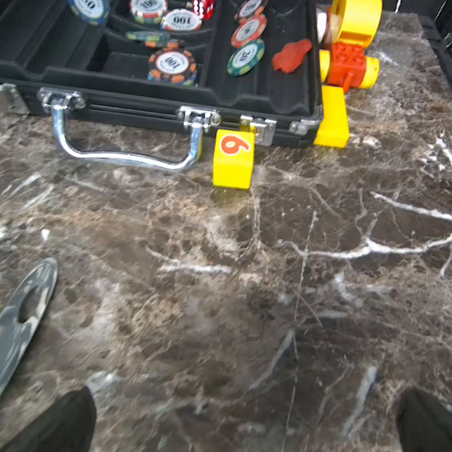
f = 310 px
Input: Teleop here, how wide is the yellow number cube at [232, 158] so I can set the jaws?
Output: Close to 2.8 cm.
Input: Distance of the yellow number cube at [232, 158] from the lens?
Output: About 21.4 cm.
